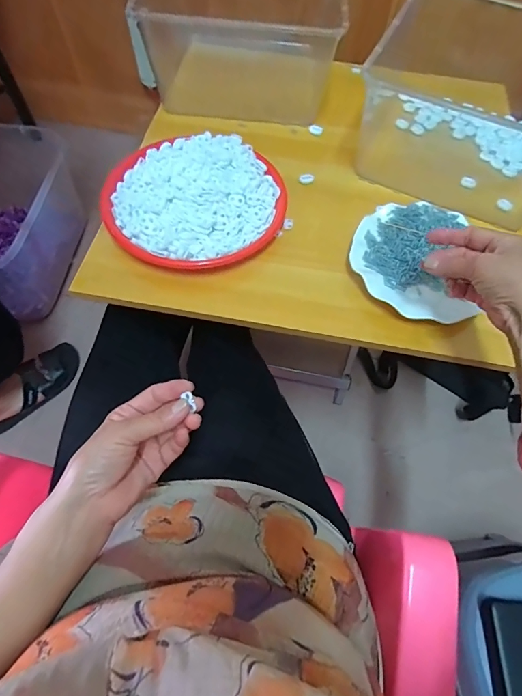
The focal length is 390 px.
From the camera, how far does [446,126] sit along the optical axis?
0.63 meters

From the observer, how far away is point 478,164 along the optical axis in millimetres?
600

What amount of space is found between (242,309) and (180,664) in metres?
0.34

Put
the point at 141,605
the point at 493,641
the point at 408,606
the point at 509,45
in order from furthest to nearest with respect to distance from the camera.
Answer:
1. the point at 509,45
2. the point at 493,641
3. the point at 408,606
4. the point at 141,605

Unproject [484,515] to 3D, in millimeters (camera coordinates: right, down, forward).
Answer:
(469, 350, 834)

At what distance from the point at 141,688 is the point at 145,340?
1.462 ft

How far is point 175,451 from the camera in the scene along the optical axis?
0.35 meters

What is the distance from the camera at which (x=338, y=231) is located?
558mm

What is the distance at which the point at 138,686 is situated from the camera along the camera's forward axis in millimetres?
227

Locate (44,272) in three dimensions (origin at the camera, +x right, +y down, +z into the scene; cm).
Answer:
(-52.3, -18.2, 95.1)

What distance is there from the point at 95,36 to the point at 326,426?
4.063 feet

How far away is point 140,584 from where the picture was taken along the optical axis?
1.009 ft

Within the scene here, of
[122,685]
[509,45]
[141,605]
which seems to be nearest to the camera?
[122,685]

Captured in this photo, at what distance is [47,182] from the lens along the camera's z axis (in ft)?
2.87

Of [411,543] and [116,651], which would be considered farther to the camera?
[411,543]

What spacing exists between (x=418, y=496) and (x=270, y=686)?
2.641 feet

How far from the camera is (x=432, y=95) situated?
65.2cm

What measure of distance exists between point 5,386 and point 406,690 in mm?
825

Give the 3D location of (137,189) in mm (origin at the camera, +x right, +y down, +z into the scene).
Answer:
(-162, -208, 512)

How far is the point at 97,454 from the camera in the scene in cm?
30.5

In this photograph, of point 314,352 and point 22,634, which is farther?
point 314,352

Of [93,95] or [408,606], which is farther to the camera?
[93,95]

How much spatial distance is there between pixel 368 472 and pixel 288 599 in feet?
1.96
